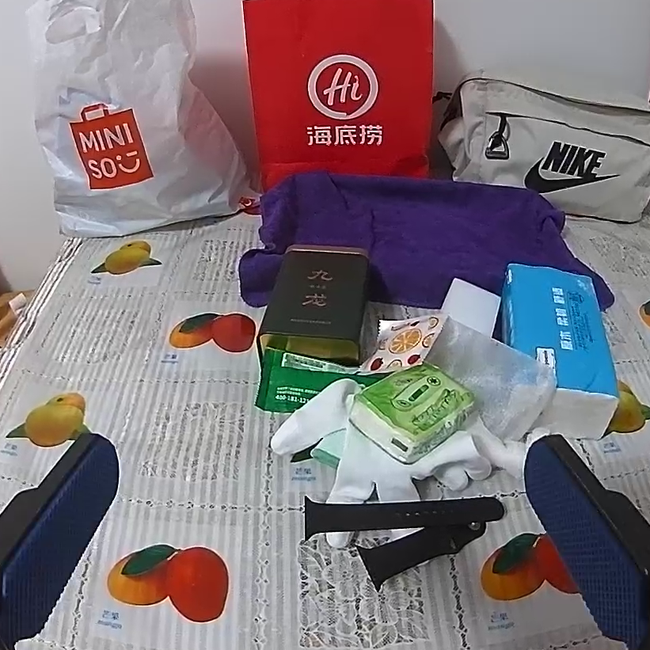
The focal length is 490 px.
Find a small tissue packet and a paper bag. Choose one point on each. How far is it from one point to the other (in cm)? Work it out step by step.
Small tissue packet: at (414, 410), depth ≈ 30.1 cm
Paper bag: at (339, 82), depth ≈ 55.1 cm
Difference in the image plane ≈ 33.6 cm
Depth difference = 55.1 − 30.1 = 25.0 cm
Distance = √(difference in the image plane² + depth difference²) = √(33.6² + 25.0²) = 41.9 cm
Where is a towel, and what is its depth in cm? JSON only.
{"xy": [410, 232], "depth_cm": 57.6}
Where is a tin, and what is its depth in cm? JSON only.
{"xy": [320, 303], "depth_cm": 38.5}
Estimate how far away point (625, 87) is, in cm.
69.0
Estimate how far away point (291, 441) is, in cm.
32.2
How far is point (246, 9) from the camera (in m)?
0.50
